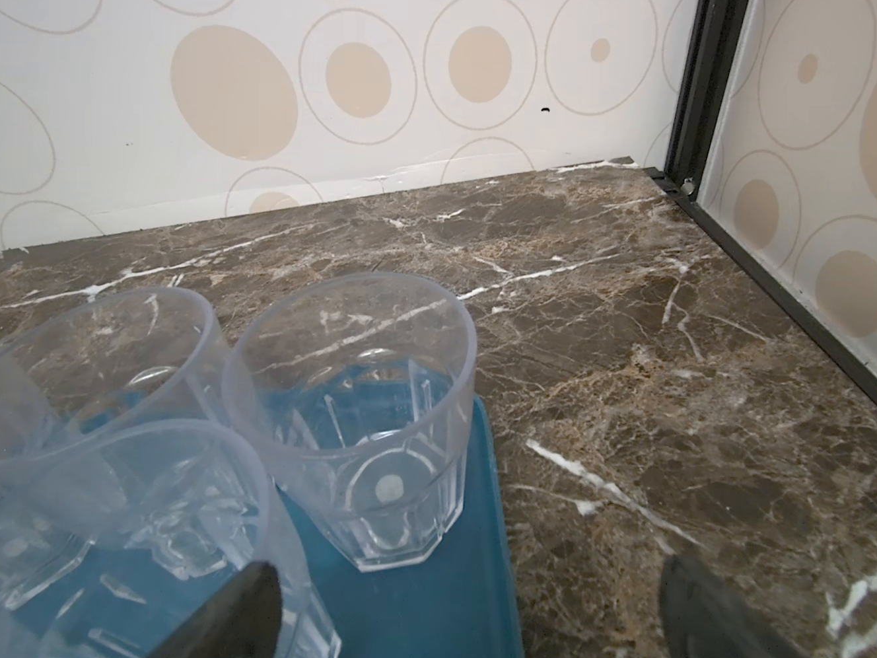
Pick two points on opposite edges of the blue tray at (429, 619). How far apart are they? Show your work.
Actual size ≈ 7.9 cm
Opposite edges: (318, 591), (510, 562)
Size in the image = √((510 − 318)² + (591 − 562)²) = 194 px
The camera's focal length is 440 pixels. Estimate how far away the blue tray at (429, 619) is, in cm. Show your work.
Depth = focal length × actual size / size in the image = 440 × 7.9 / 194 = 17.9 cm
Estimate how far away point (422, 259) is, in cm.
36.0
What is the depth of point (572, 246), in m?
0.353
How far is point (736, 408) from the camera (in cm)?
23.3
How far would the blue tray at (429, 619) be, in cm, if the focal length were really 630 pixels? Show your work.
Depth = focal length × actual size / size in the image = 630 × 7.9 / 194 = 25.7 cm
